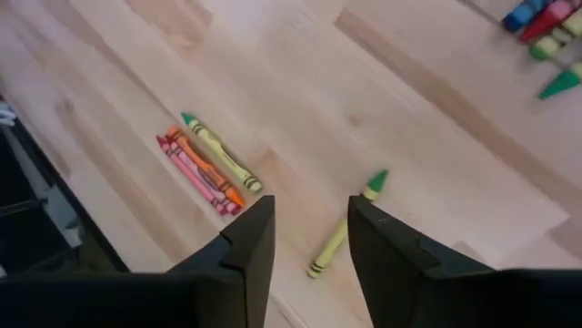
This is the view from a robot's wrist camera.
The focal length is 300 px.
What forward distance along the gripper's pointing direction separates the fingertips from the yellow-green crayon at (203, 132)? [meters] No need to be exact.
About 0.13 m

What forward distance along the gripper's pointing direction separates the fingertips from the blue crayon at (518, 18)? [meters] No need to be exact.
About 0.05 m

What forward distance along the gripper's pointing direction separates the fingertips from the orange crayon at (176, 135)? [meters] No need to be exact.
About 0.14 m

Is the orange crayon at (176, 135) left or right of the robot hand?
Left

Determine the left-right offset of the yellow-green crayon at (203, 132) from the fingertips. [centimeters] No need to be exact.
8 cm to the left

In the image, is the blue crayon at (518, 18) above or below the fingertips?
Above

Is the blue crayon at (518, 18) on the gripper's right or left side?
Right

